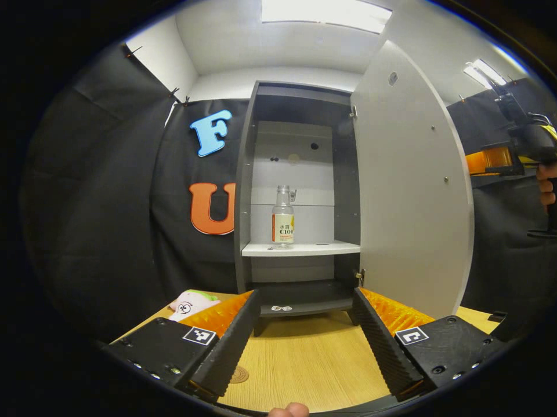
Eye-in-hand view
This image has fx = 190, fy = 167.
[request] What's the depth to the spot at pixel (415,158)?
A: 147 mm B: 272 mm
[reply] B: 272 mm
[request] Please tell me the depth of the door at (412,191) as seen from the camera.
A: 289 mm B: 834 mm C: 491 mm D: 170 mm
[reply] A: 289 mm
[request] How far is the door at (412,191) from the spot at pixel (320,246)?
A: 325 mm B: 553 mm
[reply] A: 325 mm
